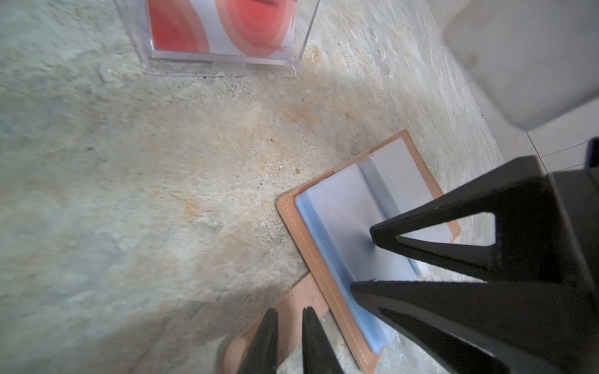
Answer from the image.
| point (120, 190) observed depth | 84 mm |
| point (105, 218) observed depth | 79 mm |
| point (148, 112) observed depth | 96 mm |
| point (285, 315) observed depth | 99 mm |
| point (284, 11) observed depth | 134 mm |
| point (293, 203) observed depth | 124 mm |
